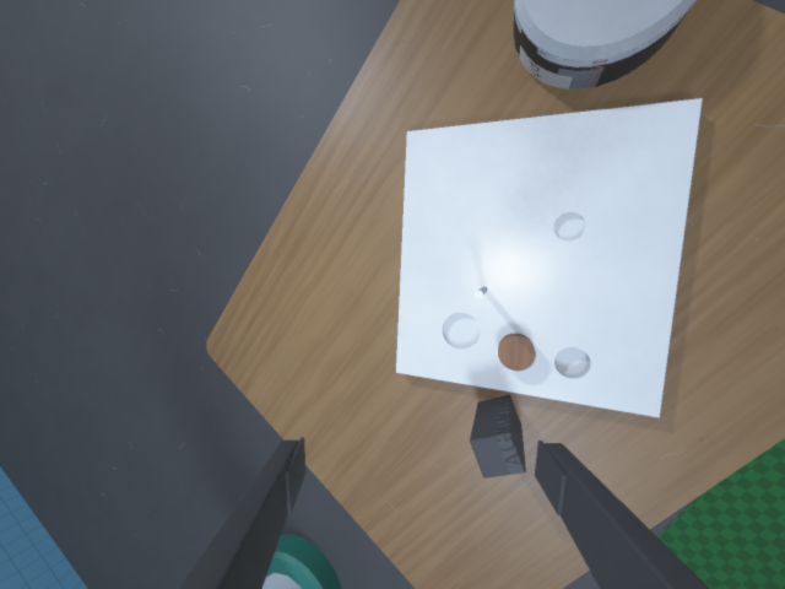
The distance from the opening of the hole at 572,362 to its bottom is 9 mm.
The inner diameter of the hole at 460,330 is 25 mm.
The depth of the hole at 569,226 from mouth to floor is 4 mm.
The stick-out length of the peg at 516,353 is 10 mm.
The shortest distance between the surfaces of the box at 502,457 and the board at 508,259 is 5 mm.
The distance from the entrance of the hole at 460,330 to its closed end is 4 mm.
